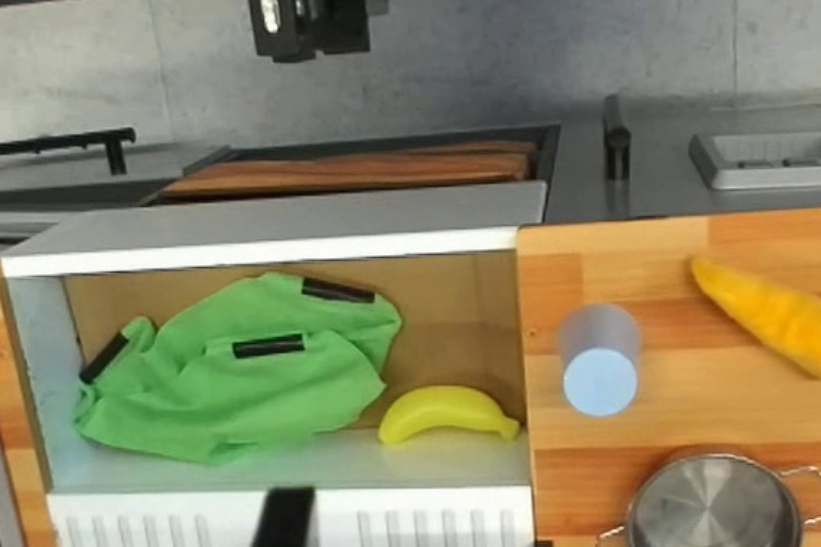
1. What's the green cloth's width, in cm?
11.5 centimetres
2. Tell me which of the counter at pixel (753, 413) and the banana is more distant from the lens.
The banana
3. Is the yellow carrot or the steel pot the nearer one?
The yellow carrot
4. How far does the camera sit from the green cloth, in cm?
74.7 centimetres
